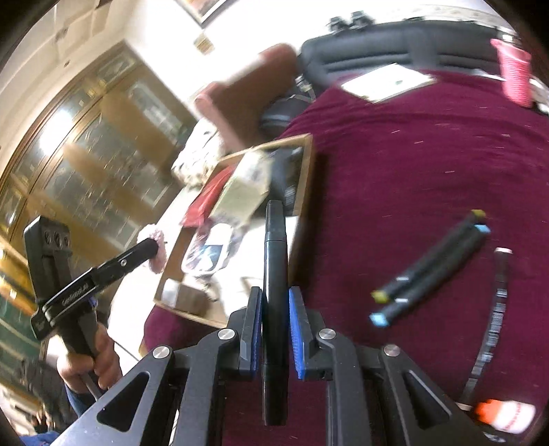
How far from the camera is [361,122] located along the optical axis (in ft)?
1.156

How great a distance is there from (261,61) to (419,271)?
5.312 ft

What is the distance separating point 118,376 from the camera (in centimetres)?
13.6

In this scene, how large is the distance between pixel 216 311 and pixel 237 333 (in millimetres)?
198

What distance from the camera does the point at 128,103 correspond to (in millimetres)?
2099

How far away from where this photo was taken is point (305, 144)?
1.047ft

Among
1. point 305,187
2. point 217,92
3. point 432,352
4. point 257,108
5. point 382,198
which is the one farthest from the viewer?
point 257,108

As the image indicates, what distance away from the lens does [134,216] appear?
2.524 meters

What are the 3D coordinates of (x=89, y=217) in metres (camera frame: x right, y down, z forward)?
(-2.484, -0.127, 2.051)

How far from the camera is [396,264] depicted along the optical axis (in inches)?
7.23

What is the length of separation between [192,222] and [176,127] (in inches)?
123.32

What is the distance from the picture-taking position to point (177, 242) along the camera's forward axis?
1.093 feet

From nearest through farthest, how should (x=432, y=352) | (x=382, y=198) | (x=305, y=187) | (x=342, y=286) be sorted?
1. (x=432, y=352)
2. (x=342, y=286)
3. (x=382, y=198)
4. (x=305, y=187)

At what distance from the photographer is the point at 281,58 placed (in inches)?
51.20

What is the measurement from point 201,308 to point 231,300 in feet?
0.248

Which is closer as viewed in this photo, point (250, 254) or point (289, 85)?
point (250, 254)

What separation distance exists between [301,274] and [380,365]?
0.185 metres

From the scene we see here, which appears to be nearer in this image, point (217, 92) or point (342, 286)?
point (342, 286)

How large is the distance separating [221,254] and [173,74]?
326.9cm

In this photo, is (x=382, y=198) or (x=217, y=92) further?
(x=217, y=92)

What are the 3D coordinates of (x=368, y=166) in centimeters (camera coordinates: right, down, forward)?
(13.5, -8.3, 27.9)

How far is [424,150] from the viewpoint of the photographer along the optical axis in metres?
0.240

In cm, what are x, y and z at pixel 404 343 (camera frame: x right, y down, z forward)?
(11.3, 10.1, 13.6)
